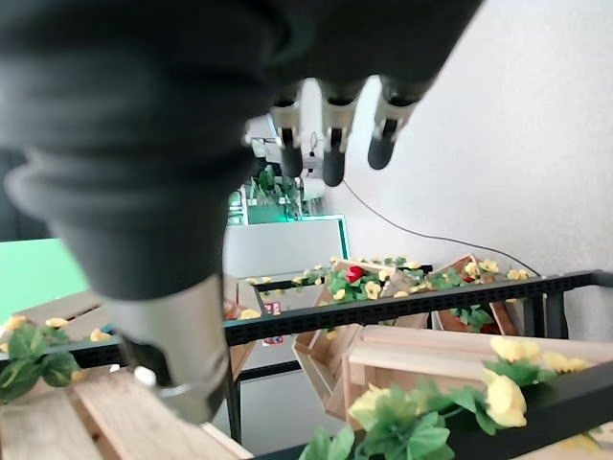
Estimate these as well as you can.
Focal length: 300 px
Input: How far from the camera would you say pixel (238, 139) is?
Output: 6.0 cm
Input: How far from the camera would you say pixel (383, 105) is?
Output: 14.1 cm
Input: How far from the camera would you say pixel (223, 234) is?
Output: 7.2 cm
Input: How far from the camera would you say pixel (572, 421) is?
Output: 20.4 cm
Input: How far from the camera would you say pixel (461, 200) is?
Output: 117.1 cm
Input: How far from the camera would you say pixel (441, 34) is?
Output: 7.5 cm
